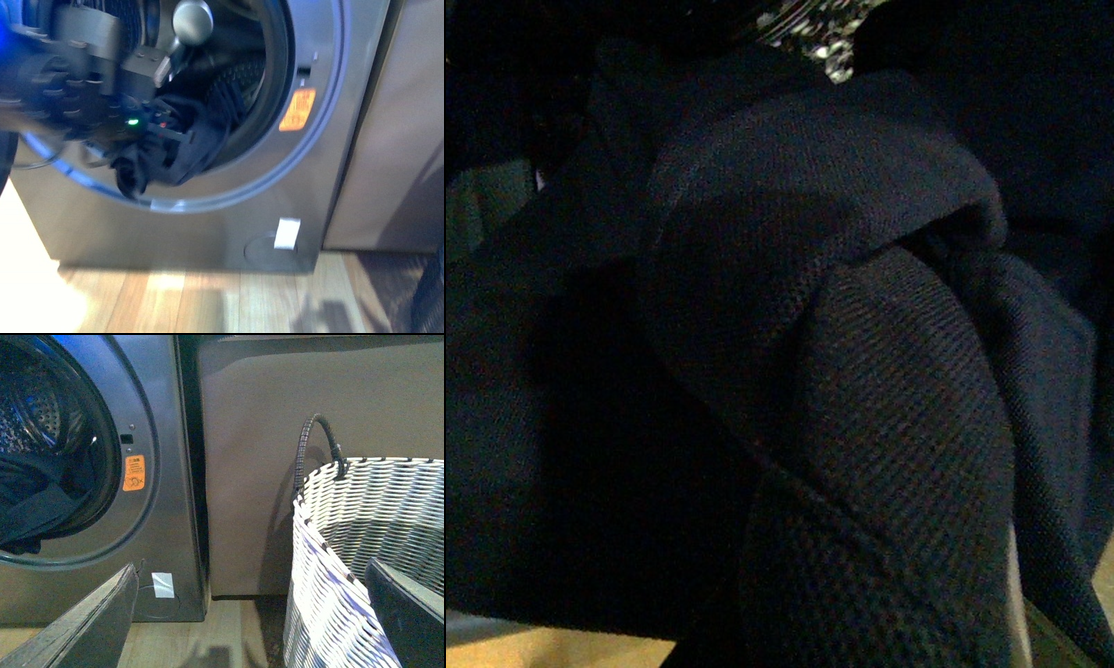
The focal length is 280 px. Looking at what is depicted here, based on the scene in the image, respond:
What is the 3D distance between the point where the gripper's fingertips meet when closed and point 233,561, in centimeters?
49.7

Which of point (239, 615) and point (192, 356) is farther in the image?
point (239, 615)

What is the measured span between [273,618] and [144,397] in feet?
1.861

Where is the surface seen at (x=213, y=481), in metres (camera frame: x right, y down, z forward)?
(-0.016, -0.041, 0.489)

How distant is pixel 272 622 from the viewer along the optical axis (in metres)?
0.667

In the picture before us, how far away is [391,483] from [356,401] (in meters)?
0.154

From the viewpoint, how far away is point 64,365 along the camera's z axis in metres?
0.376

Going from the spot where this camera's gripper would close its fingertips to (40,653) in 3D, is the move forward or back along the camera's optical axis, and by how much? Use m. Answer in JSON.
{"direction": "back", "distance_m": 0.040}

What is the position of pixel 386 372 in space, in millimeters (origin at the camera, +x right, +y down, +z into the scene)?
(236, -190, 392)

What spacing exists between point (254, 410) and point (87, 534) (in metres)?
0.384

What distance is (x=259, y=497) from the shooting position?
0.500 meters

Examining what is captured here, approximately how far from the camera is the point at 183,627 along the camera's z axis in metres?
0.667

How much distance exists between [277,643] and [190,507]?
37.9cm

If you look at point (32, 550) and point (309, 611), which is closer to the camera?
point (309, 611)

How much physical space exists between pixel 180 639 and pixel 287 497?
419mm

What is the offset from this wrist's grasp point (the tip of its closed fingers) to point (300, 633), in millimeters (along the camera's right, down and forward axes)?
(90, 139, 244)

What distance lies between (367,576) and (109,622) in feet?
0.289

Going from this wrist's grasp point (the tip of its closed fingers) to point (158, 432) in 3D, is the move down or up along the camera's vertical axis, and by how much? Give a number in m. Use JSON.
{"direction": "up", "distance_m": 0.132}

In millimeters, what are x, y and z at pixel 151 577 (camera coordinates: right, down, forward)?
(-149, 153, 580)

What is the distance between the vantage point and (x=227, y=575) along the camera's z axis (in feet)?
2.001

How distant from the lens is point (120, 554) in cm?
54.9

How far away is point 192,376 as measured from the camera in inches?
16.21

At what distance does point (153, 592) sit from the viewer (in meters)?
0.606

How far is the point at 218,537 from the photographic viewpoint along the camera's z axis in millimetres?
555

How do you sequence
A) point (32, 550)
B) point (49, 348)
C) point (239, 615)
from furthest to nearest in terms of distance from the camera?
point (239, 615)
point (32, 550)
point (49, 348)

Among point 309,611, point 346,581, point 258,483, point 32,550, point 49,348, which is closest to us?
point 346,581
